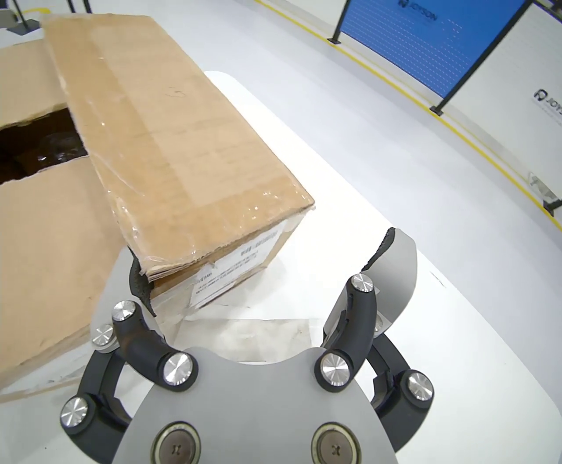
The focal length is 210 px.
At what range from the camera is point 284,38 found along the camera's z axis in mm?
2145

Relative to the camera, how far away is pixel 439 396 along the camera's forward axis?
26.4 cm

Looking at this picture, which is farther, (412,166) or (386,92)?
(386,92)

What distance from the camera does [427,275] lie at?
34.6 cm

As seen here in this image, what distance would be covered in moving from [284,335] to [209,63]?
2.098 meters

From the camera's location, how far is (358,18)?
2102 mm

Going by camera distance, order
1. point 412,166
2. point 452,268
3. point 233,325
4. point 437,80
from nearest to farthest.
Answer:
1. point 233,325
2. point 452,268
3. point 412,166
4. point 437,80

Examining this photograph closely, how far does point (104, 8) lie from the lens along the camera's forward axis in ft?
6.033

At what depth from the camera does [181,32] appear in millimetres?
1832

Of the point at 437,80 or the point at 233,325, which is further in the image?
the point at 437,80

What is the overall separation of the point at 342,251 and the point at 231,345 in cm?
20.7

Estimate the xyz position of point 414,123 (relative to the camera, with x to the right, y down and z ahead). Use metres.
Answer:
(1.347, -0.968, 1.842)

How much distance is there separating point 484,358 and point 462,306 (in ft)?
0.271

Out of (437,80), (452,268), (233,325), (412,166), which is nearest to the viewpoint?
(233,325)

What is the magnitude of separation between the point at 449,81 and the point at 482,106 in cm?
38.0

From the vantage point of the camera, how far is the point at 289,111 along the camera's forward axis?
156.4 cm

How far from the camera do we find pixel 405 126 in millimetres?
1786

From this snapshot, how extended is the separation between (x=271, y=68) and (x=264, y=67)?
0.204 feet

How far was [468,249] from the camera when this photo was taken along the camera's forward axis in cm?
126.0

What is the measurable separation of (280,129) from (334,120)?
143.0cm

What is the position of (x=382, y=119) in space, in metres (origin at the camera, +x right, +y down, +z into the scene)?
(0.988, -0.947, 1.764)

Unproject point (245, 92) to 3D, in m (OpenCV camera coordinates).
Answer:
(-0.053, -0.309, 0.474)

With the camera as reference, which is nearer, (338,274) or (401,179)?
(338,274)
